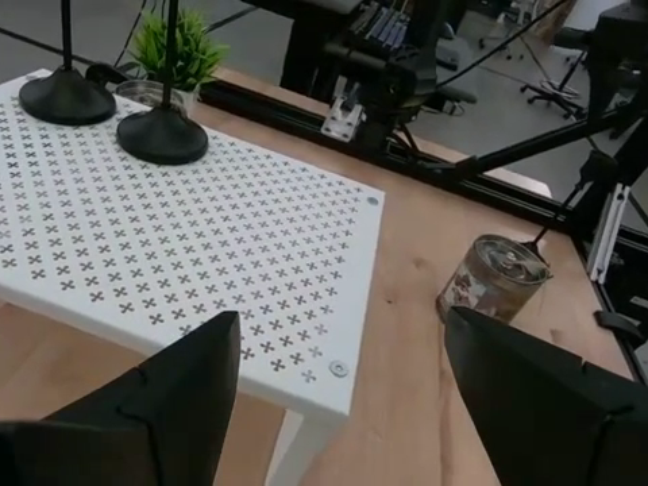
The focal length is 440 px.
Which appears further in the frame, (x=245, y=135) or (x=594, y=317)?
(x=245, y=135)

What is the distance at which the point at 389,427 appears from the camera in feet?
1.191

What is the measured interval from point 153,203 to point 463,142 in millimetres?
3193

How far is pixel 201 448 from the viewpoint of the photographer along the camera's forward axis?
3.03 inches

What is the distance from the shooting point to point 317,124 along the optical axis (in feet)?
2.441

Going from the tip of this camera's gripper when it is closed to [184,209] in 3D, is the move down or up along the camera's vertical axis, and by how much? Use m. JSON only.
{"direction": "up", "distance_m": 0.042}

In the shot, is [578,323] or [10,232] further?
[578,323]

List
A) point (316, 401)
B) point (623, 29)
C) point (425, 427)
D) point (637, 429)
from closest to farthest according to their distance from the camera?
point (637, 429) < point (316, 401) < point (425, 427) < point (623, 29)

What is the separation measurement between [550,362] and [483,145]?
11.318 ft

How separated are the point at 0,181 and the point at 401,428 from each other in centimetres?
34.2

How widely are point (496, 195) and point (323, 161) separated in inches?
11.35

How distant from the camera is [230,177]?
326mm

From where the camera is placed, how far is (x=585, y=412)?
0.063m

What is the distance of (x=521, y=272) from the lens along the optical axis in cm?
43.4

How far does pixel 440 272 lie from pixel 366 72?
1.858 feet

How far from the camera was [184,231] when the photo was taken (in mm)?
267

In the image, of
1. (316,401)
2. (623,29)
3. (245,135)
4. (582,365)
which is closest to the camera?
(582,365)

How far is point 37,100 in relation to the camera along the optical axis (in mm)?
310

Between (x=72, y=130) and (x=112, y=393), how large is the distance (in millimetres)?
312

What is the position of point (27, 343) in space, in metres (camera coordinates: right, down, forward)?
(-0.228, 0.077, 0.320)

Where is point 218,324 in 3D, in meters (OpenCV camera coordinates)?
(-0.023, 0.018, 0.094)

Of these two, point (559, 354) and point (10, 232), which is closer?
point (559, 354)

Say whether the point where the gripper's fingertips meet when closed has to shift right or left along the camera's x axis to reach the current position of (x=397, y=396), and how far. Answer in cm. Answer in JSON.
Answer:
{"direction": "right", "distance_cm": 6.1}

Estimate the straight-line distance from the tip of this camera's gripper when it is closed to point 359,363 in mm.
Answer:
309

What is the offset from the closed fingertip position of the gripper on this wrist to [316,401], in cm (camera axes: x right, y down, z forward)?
(-0.7, 5.4, 9.5)

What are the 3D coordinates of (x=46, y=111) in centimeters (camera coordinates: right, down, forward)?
(-20.4, -9.7, 30.8)

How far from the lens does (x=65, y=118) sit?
312mm
